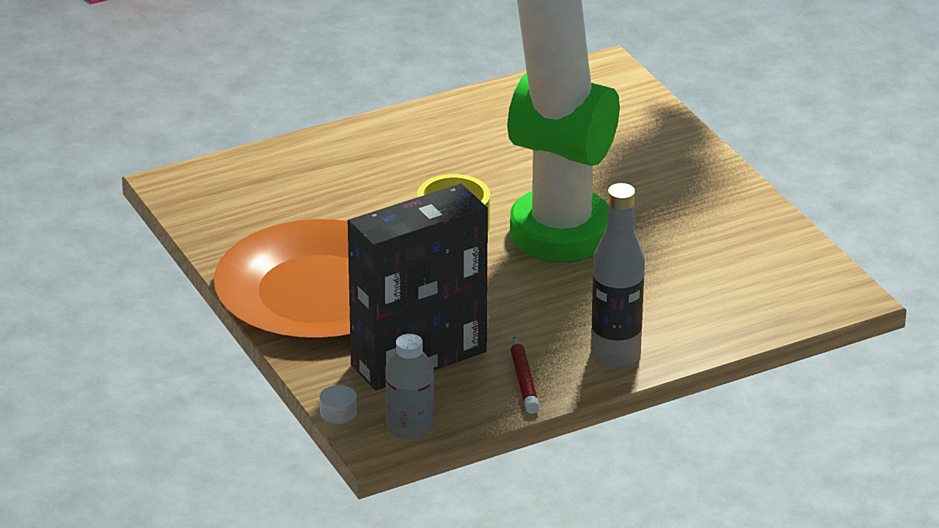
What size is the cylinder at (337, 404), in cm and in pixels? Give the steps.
True size: about 4.2 cm
Edge pixels: (320, 404), (356, 404)
Size in the image = 356 - 320 = 36 px
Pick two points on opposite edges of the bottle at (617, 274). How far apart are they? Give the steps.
True size: about 5.9 cm
Edge pixels: (593, 274), (643, 276)
Size in the image = sqrt((643 - 593)^2 + (276 - 274)^2) = 50 px
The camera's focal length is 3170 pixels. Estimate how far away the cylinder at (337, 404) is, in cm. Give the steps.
Depth = focal length * true size / size in the image = 3170 * 4.2 / 36 = 369.8 cm
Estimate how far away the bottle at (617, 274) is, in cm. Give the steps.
Depth = focal length * true size / size in the image = 3170 * 5.9 / 50 = 374.1 cm
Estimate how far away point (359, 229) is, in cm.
362.0
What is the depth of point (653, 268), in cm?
392.5
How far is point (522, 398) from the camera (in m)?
3.70
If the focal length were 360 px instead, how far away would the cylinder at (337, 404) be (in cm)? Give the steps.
Depth = focal length * true size / size in the image = 360 * 4.2 / 36 = 42.0 cm
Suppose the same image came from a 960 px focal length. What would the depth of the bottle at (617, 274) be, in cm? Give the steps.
Depth = focal length * true size / size in the image = 960 * 5.9 / 50 = 113.3 cm
